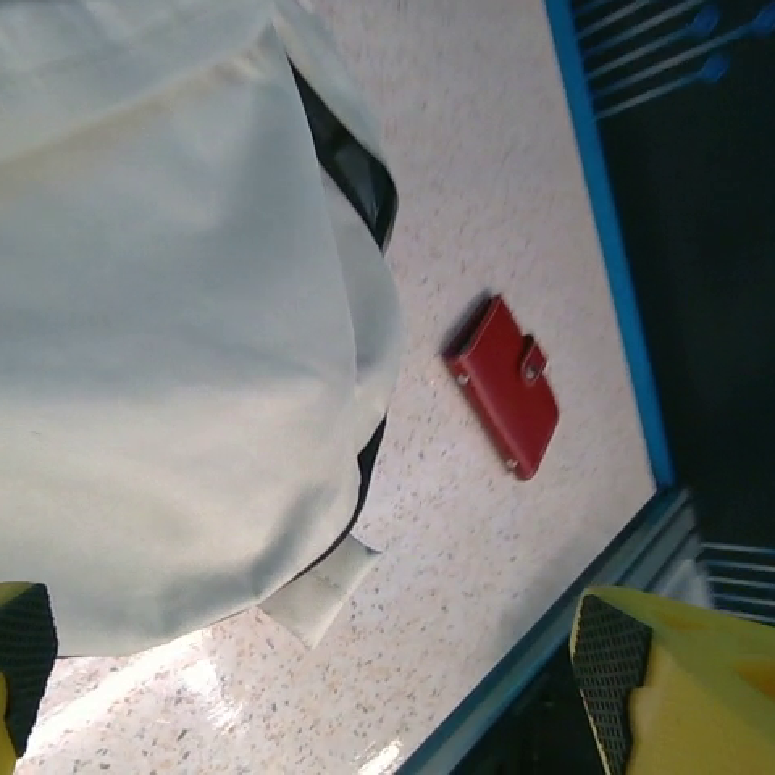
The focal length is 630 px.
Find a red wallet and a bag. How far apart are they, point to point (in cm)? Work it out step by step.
Red wallet: pixel (506, 386), depth ≈ 40.7 cm
Bag: pixel (60, 309), depth ≈ 19.5 cm
Difference across the image ≈ 20.9 cm
Depth difference = 40.7 - 19.5 = 21.2 cm
Distance = sqrt(difference across the image^2 + depth difference^2) = sqrt(20.9^2 + 21.2^2) = 29.8 cm
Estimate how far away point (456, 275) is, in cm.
41.0
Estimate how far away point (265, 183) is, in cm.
25.0
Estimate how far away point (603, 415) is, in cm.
51.9
